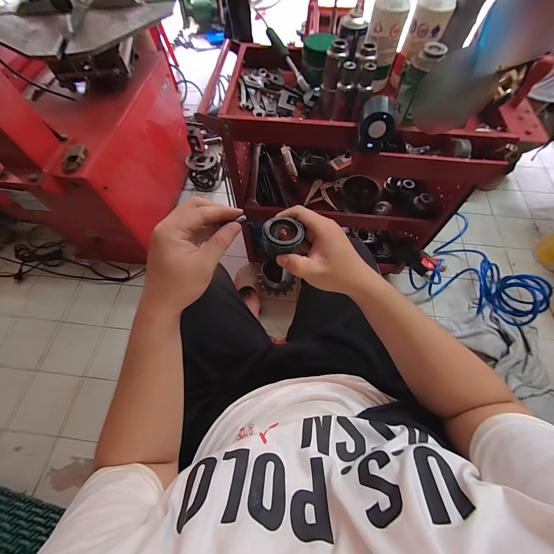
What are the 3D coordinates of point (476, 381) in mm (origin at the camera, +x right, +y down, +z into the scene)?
(246, 129, 318)

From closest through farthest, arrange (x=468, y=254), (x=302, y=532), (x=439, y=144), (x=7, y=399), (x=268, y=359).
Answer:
1. (x=302, y=532)
2. (x=268, y=359)
3. (x=439, y=144)
4. (x=7, y=399)
5. (x=468, y=254)

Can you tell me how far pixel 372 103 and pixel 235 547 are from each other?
63.9cm

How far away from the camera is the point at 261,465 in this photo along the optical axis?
24.7 centimetres

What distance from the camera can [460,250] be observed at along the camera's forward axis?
4.034 ft

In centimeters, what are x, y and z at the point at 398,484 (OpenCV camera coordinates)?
(9.8, 16.6, 20.6)

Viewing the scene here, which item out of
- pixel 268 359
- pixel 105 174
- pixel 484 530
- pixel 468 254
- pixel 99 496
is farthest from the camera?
pixel 468 254

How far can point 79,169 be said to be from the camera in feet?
2.660

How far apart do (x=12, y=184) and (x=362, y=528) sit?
1236mm

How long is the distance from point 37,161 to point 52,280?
0.672 meters

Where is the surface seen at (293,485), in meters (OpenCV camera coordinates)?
(0.016, 0.193, 0.239)

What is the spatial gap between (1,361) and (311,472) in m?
1.466

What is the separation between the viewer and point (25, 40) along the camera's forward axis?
0.839m

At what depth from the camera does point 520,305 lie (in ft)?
3.776

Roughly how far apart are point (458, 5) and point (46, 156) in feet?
3.963

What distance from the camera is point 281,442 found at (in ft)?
0.918

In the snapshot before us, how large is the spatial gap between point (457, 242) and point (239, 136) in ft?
3.913

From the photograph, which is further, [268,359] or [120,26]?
[120,26]

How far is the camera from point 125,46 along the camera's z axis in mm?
986

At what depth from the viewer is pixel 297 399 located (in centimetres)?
35.4

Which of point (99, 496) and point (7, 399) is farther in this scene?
point (7, 399)

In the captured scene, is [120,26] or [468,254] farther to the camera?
[468,254]

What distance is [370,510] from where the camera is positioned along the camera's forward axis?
0.199 m
